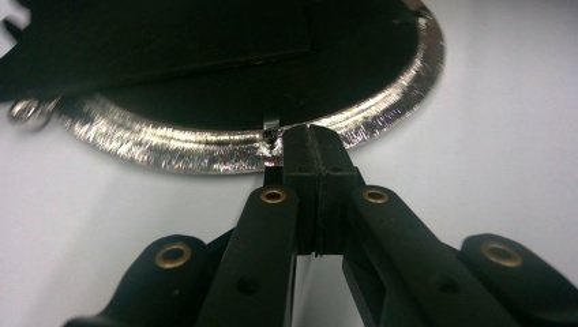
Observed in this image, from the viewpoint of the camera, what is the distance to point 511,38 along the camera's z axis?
0.148 m

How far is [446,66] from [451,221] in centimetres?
7.6

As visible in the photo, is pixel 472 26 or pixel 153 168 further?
pixel 472 26

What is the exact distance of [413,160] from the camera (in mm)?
117

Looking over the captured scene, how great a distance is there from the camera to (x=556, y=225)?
0.347ft

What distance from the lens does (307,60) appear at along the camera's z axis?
0.126 m

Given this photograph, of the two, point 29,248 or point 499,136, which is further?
point 499,136

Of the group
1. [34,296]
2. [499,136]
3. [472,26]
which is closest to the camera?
[34,296]

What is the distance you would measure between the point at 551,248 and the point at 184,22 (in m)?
0.171

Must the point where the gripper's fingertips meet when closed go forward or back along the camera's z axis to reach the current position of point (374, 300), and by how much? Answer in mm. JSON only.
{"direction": "back", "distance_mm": 42}

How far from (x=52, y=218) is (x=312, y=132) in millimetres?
98

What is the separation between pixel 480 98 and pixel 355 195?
9.6 centimetres

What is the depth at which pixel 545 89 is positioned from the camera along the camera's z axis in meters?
0.133

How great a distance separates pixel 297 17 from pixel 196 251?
12.6 cm

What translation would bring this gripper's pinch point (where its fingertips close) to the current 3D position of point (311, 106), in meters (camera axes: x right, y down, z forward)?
(0.003, -0.016, 0.001)

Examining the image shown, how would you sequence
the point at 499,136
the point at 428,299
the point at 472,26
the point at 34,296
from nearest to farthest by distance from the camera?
the point at 428,299 → the point at 34,296 → the point at 499,136 → the point at 472,26

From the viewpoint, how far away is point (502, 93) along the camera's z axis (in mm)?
132

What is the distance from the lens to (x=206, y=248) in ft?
0.202

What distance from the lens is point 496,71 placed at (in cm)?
13.8

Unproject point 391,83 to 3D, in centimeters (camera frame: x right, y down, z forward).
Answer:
(4.0, -3.1, 11.6)

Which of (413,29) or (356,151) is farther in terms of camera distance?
(413,29)

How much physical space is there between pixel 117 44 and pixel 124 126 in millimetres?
44

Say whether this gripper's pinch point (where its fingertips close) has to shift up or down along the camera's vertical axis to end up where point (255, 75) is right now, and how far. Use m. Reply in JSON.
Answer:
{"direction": "up", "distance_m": 0.031}

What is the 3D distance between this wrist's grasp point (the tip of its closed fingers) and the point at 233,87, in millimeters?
37

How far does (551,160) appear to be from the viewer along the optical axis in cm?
11.7

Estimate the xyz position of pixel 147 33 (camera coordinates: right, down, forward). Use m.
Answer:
(-0.062, -0.057, 0.128)

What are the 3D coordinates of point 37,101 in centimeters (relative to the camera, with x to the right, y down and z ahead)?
(-9.3, -2.3, 10.9)
